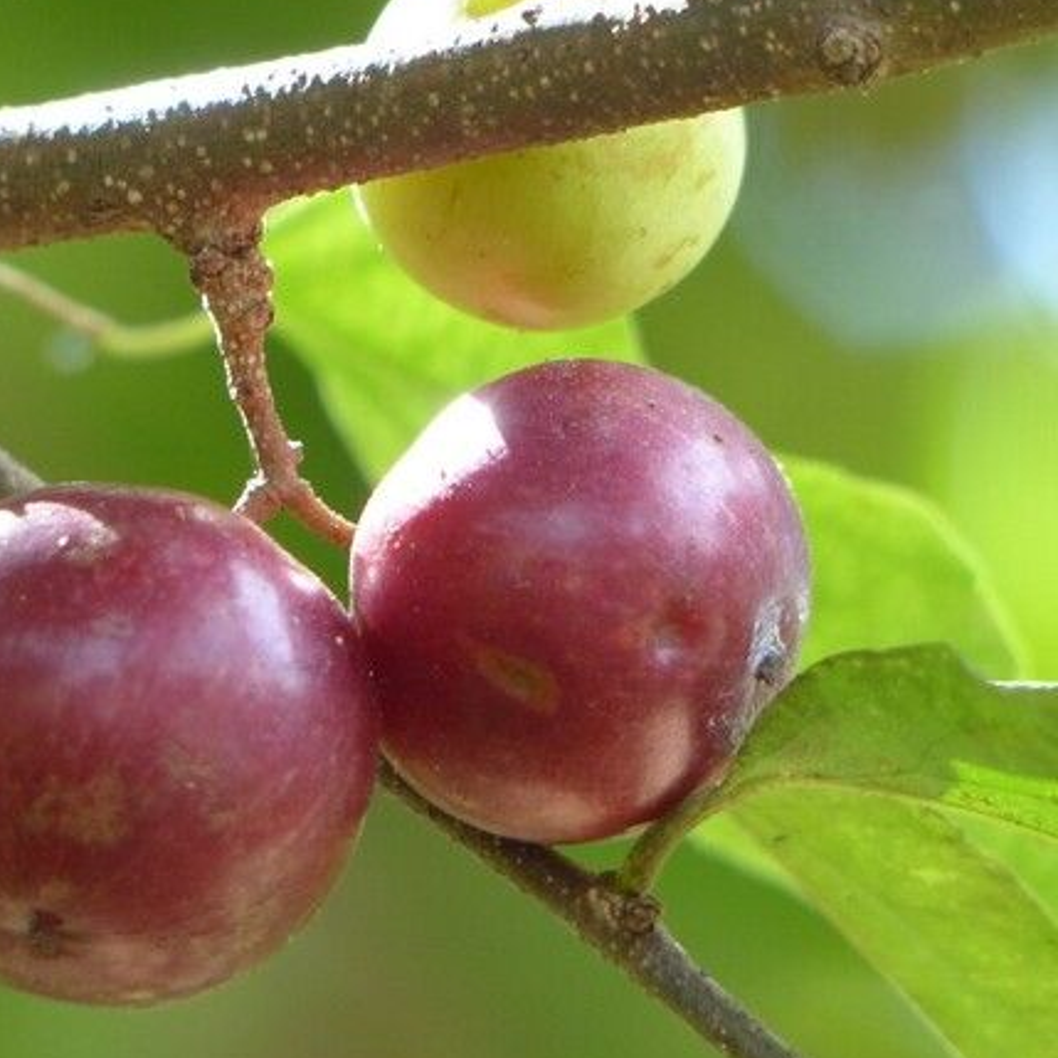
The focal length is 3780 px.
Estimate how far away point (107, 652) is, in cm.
14.8
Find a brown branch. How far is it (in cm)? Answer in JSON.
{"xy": [746, 1046], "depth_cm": 15.6}
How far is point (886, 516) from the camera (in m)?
0.194
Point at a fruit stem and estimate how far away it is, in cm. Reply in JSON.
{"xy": [250, 378], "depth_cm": 16.1}
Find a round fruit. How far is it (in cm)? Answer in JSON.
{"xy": [107, 743], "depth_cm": 14.7}
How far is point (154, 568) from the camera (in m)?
0.151
